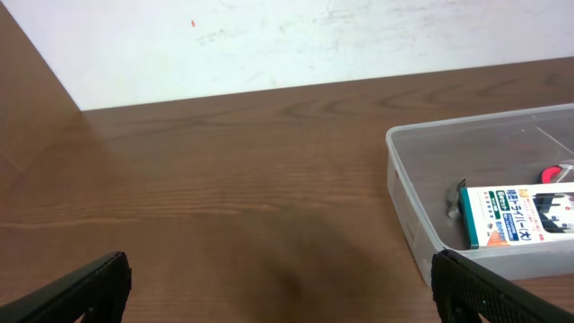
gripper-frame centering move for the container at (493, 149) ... Right by 30.0 centimetres; down by 9.8 centimetres.
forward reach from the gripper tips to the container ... 31.9 centimetres.
